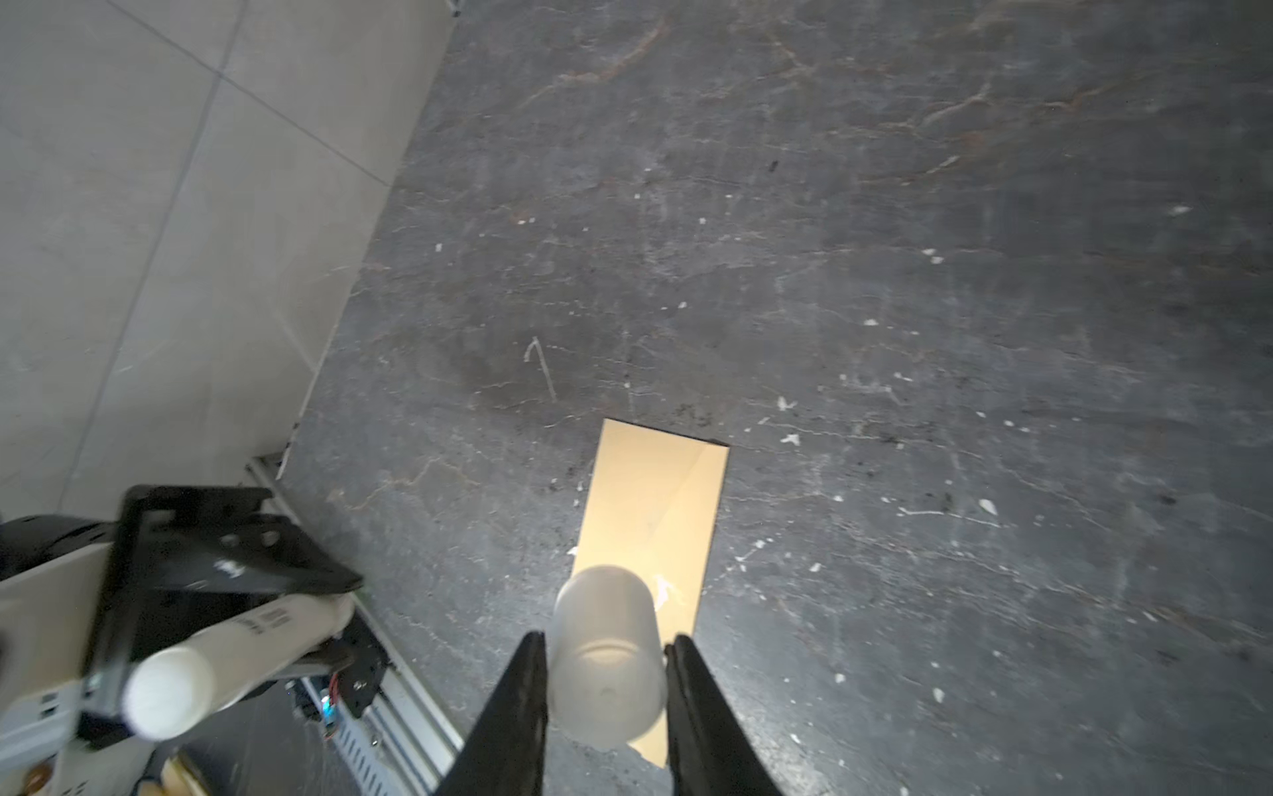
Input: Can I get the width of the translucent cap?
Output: 23 mm
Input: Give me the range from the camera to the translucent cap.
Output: 86 mm
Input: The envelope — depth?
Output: 354 mm
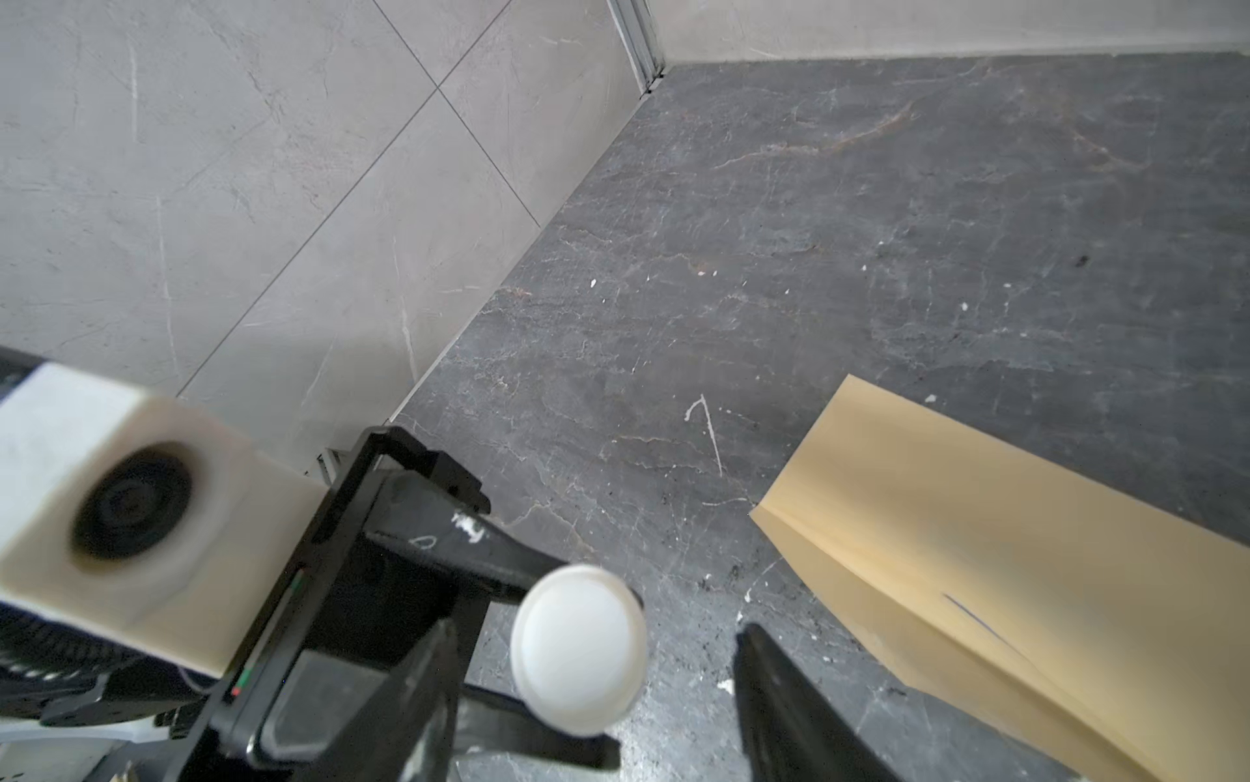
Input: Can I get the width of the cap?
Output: 23 mm
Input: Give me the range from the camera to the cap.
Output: 73 mm
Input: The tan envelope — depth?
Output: 238 mm
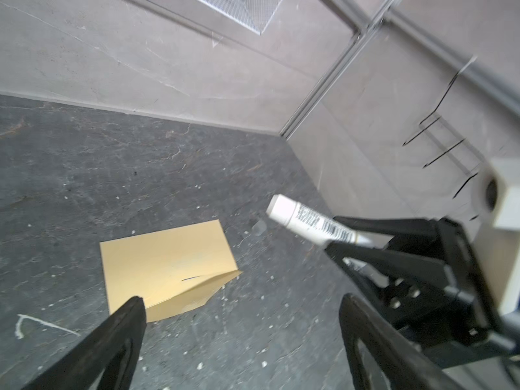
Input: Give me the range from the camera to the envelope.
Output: 372 mm
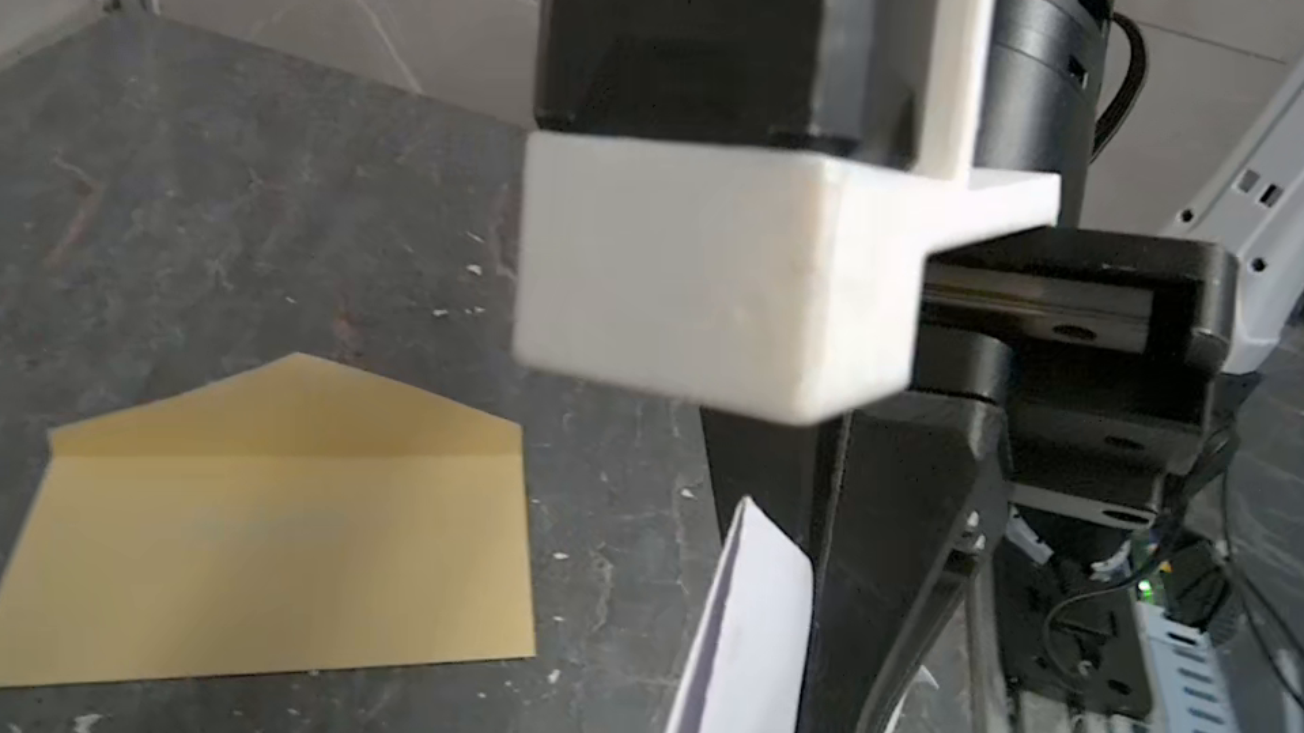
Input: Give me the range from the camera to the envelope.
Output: 414 mm
